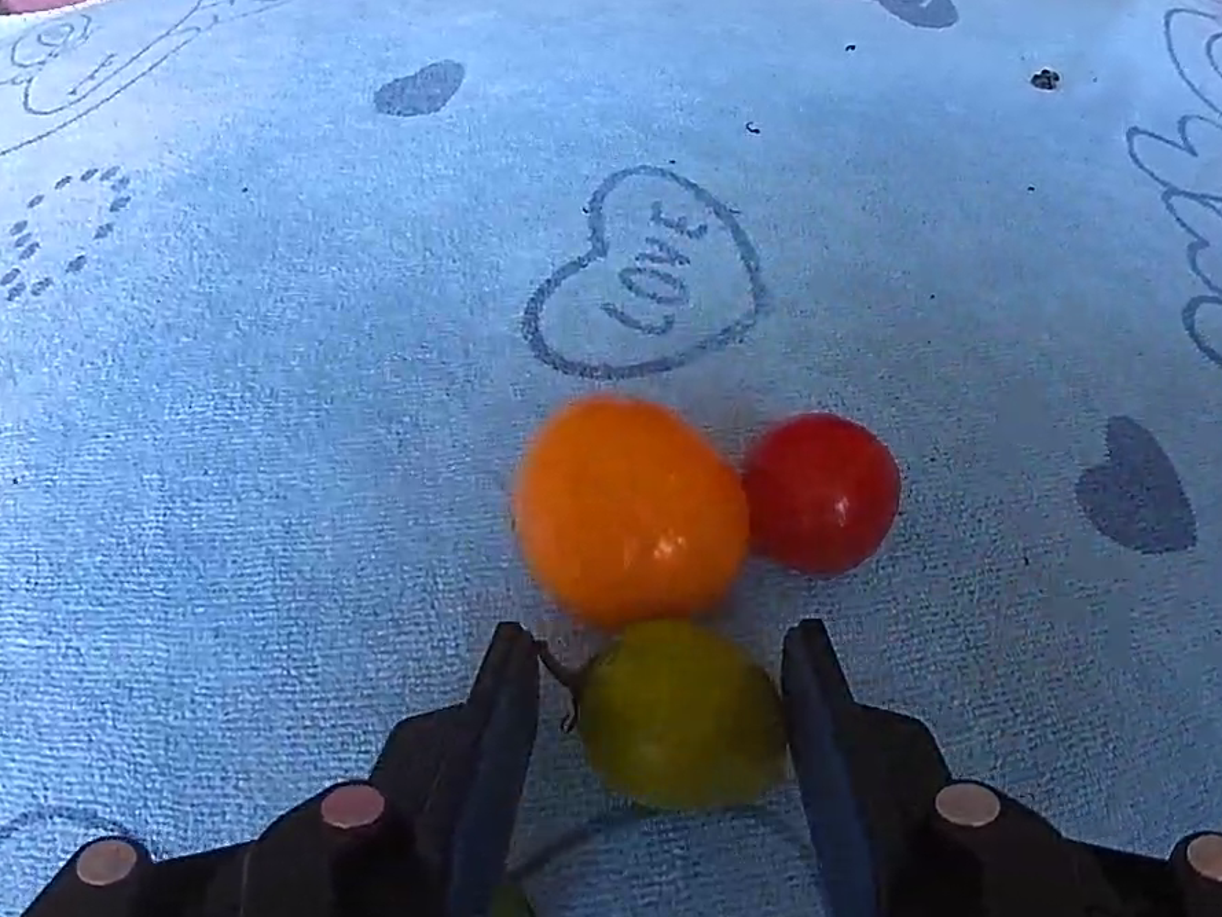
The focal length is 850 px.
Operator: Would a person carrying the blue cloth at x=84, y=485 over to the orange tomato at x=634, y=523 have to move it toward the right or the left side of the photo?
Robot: Right
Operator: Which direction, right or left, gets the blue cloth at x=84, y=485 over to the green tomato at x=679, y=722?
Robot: Right
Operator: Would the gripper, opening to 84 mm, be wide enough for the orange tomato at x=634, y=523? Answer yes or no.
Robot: Yes
